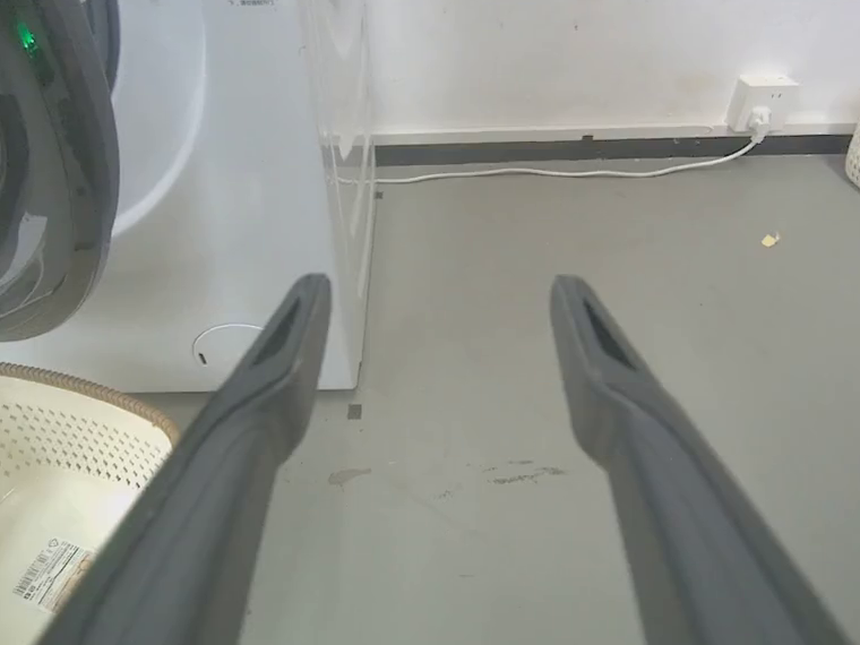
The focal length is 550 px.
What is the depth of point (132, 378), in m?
0.622
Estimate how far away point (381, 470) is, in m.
0.601
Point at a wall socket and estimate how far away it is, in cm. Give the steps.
Position in the image: (762, 91)
Opposite edges: (730, 103), (796, 103)
Apparent size = 796 − 730 = 66 px
Real size ≈ 11.5 cm
Depth = focal length × real size ÷ apparent size = 550 × 11.5 ÷ 66 = 95.8 cm
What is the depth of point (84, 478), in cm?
57.8
